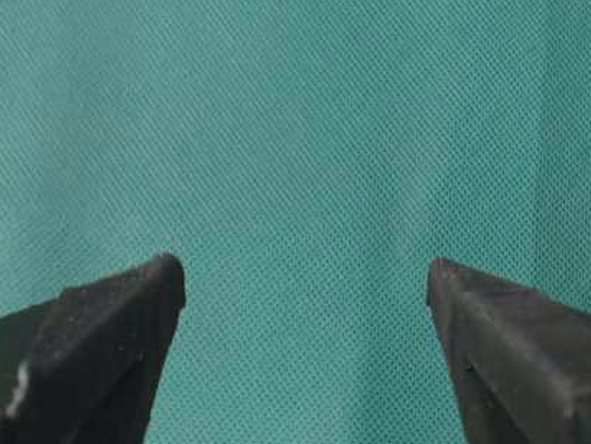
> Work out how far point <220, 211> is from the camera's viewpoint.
Roughly 23.5cm.
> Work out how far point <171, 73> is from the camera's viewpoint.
Roughly 24.3cm.
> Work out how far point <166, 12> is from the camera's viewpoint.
Roughly 24.7cm.
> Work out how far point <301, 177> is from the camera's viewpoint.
Roughly 23.8cm.
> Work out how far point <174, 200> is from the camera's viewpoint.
Roughly 23.5cm.
